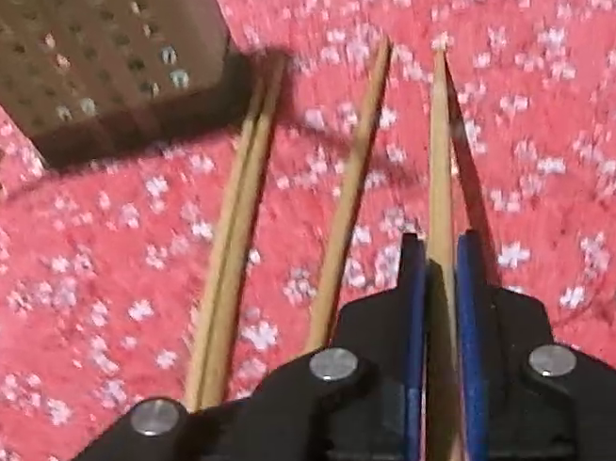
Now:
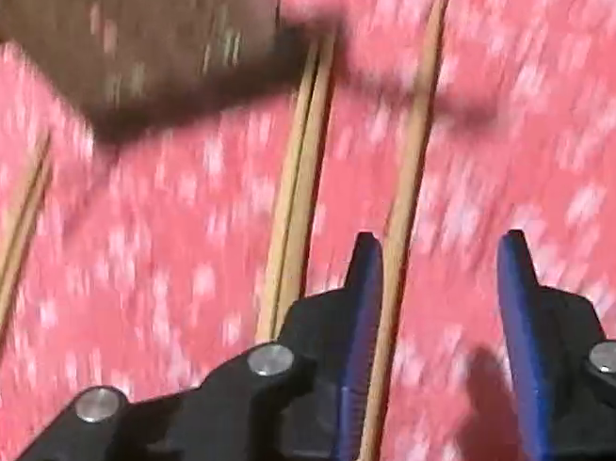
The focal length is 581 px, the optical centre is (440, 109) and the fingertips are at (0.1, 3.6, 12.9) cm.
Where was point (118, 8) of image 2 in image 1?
[71, 34]
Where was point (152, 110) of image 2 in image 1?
[98, 139]
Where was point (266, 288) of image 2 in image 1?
[201, 318]
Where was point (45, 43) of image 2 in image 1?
out of view
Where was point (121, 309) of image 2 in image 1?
[60, 331]
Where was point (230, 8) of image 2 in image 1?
[180, 43]
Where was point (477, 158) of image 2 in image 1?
[412, 202]
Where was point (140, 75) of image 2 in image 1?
[89, 104]
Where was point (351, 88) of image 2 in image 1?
[294, 127]
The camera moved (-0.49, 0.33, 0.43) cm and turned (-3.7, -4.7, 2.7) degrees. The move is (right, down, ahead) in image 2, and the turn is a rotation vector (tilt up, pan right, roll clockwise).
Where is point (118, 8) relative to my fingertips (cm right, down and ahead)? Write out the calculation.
Same point in image 1: (71, 34)
Lens distortion: too large to triangulate
Estimated depth ≈ 22.5 cm
Right of the camera ≈ -14.2 cm
Down from the camera ≈ -4.4 cm
From the fingertips = (right, down, depth) − fingertips = (-14.2, -4.4, 22.5) − (0.1, 3.6, 12.9) = (-14.3, -8.0, 9.6) cm
Between the fingers? no
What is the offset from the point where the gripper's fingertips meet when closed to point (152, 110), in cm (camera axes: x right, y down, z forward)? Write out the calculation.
Same point in image 1: (98, 139)
Lens distortion: too large to triangulate
Estimated depth ≈ 27.1 cm
Right of the camera ≈ -14.8 cm
Down from the camera ≈ 0.1 cm
From the fingertips = (right, down, depth) − fingertips = (-14.8, 0.1, 27.1) − (0.1, 3.6, 12.9) = (-14.9, -3.5, 14.2) cm
Between the fingers? no
